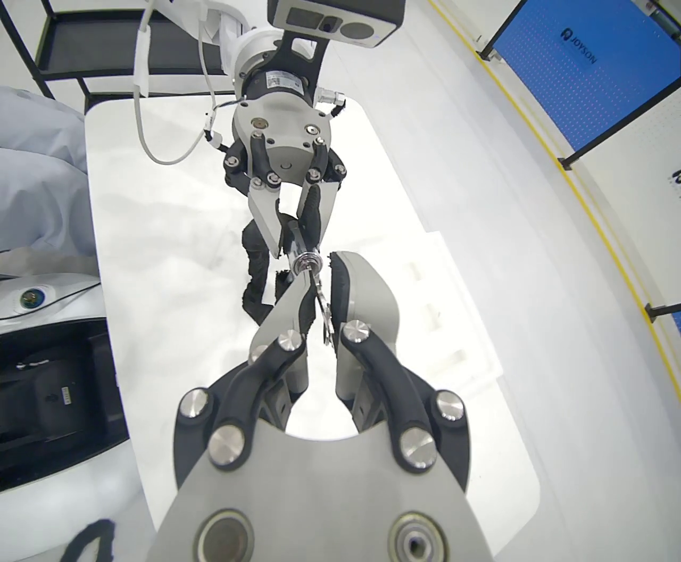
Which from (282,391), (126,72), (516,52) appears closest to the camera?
(282,391)

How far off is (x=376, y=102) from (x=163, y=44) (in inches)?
49.22

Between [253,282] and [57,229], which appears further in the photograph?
[57,229]

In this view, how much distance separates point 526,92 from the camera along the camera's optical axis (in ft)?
7.391

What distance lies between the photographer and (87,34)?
2.355 ft

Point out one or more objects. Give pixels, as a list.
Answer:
- key (322, 307)

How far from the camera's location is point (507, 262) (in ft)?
4.962

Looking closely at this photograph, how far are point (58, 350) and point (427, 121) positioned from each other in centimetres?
217.1

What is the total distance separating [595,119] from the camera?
1863 mm

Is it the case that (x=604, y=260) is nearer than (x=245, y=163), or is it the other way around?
(x=245, y=163)

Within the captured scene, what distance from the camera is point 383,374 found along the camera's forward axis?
73 mm

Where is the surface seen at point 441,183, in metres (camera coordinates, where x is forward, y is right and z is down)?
(1.559, 0.684, -0.540)

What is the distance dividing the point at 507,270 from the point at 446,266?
1.278 m

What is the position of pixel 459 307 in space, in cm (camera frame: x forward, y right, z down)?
(49.8, 25.6, 7.7)

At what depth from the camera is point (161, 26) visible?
81.9 centimetres

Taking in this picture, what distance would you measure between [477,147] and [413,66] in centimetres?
85.5

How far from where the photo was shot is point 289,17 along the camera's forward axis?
0.121m

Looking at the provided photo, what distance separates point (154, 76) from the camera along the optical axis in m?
1.117
